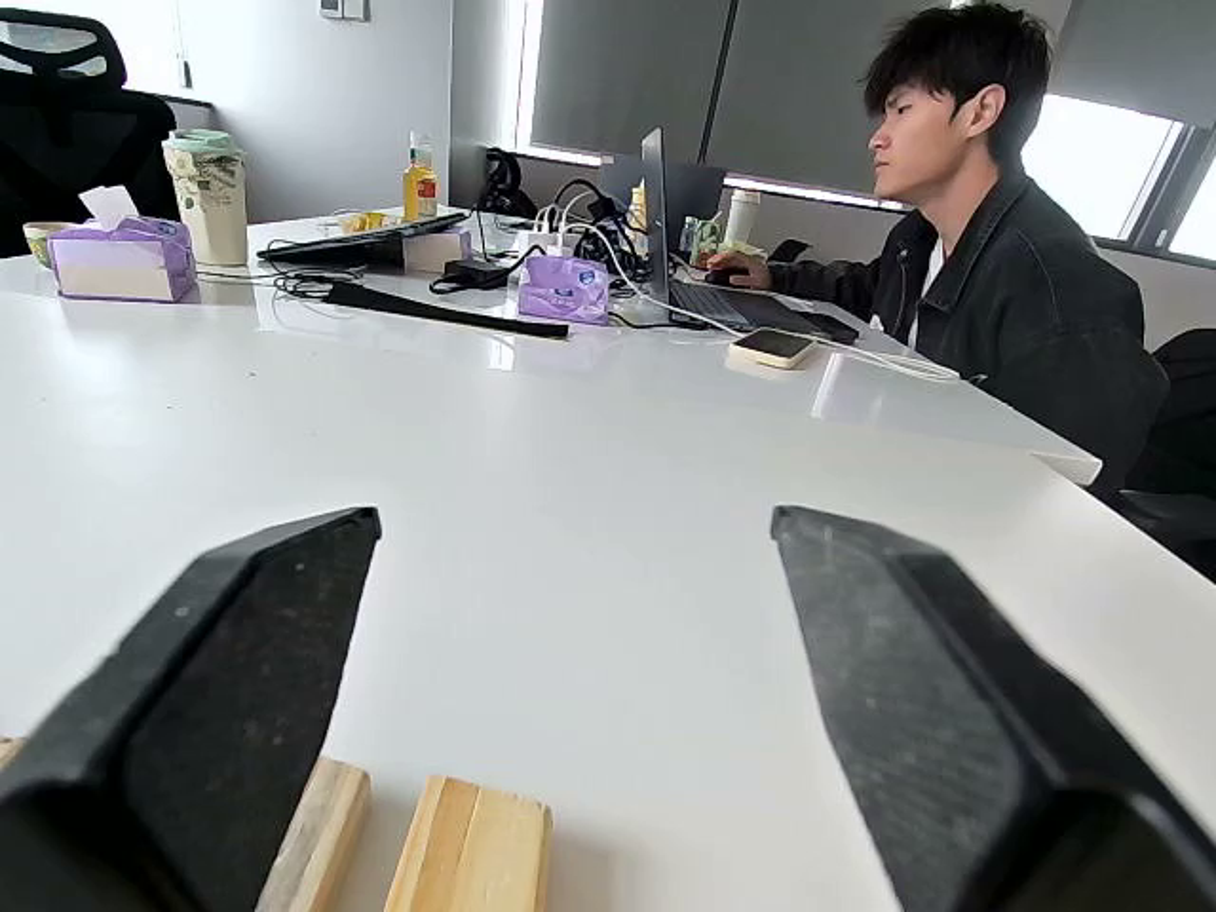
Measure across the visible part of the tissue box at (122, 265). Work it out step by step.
True span: about 7.4 cm
Opposite edges: (122, 219), (122, 299)
Span in the image = 299 - 219 = 80 px
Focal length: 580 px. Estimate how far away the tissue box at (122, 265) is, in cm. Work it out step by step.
Distance = focal length * true span / span in the image = 580 * 7.4 / 80 = 53.6 cm
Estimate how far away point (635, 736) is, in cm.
20.0
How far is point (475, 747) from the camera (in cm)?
18.7
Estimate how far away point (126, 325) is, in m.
0.489
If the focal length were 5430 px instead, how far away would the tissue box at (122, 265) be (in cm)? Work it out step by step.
Distance = focal length * true span / span in the image = 5430 * 7.4 / 80 = 502.3 cm
